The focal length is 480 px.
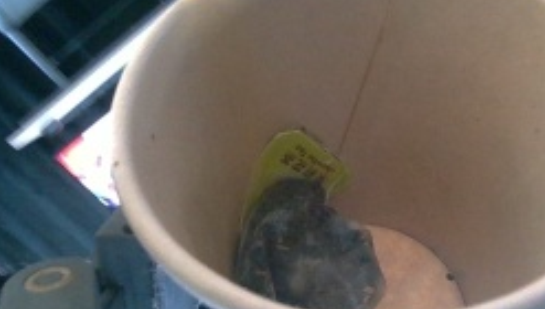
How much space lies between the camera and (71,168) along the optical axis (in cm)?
193.0

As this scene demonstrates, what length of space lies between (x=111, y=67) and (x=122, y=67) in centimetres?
7.4

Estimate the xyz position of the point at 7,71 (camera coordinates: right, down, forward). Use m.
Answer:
(-1.026, -0.325, 1.951)

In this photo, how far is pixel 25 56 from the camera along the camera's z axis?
188.9 centimetres

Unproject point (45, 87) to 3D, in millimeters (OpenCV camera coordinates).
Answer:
(-893, -268, 1971)

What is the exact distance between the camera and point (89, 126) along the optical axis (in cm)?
200.9

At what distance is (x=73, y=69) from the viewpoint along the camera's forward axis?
6.308ft

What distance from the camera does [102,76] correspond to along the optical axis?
1560 millimetres

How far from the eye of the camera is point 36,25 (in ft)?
6.108

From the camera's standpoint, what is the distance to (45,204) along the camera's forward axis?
7.208 feet

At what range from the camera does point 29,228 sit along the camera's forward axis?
87.43 inches
